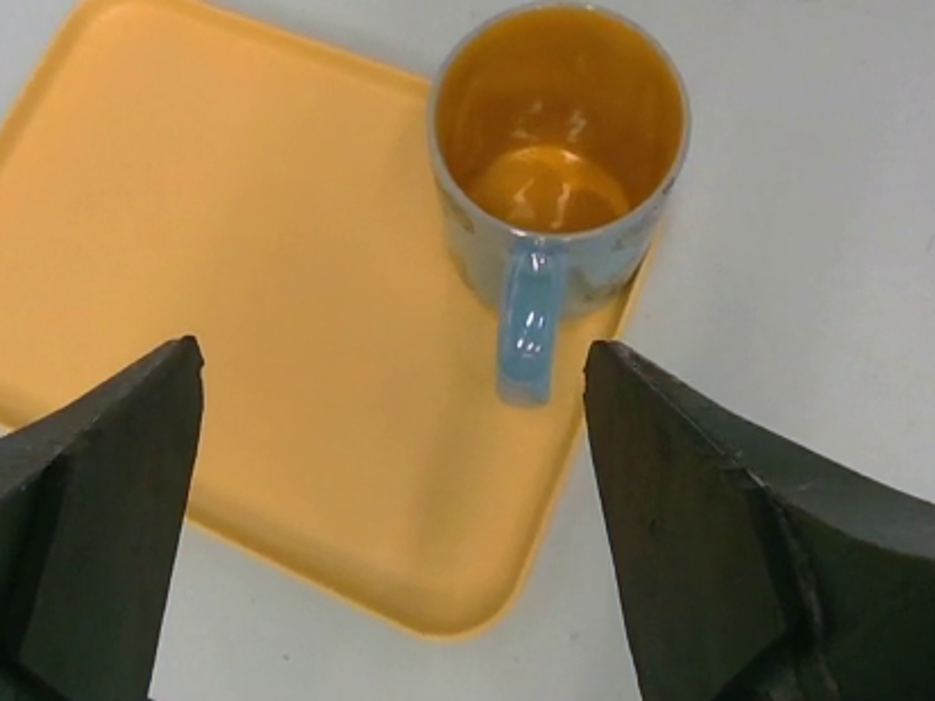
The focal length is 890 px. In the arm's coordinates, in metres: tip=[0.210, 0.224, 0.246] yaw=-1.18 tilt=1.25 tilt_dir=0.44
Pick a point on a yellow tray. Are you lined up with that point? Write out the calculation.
Yellow tray: pixel (203, 173)
Where the gripper would land, going straight down: (479, 499)
Gap right in the picture ≈ -0.125 m
Gap up in the picture ≈ 0.152 m
Picture right, in the arm's axes = (cos(yaw), sin(yaw)) = (cos(-1.18), sin(-1.18)) = (0.381, -0.925)
Picture up, in the arm's axes = (-sin(yaw), cos(yaw)) = (0.925, 0.381)
Move = gap right · picture right + gap up · picture up = -0.125 · (0.381, -0.925) + 0.152 · (0.925, 0.381) = (0.093, 0.174) m
Goal = tip + move = (0.210, 0.224) + (0.093, 0.174) = (0.303, 0.398) m
Distance to move = √(0.093² + 0.174²) = 0.197 m
Lined up (within 0.02 m)? 0.197 ≥ 0.02, so no
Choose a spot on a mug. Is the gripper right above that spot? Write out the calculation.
Mug: pixel (557, 107)
Where the gripper would land, going straight down: (479, 499)
Gap right in the picture ≈ 0.040 m
Gap up in the picture ≈ 0.147 m
Picture right, in the arm's axes = (cos(yaw), sin(yaw)) = (cos(-1.18), sin(-1.18)) = (0.381, -0.925)
Picture up, in the arm's axes = (-sin(yaw), cos(yaw)) = (0.925, 0.381)
Move = gap right · picture right + gap up · picture up = 0.040 · (0.381, -0.925) + 0.147 · (0.925, 0.381) = (0.151, 0.019) m
Goal = tip + move = (0.210, 0.224) + (0.151, 0.019) = (0.361, 0.243) m
Distance to move = √(0.151² + 0.019²) = 0.152 m
Lined up (within 0.02 m)? 0.152 ≥ 0.02, so no
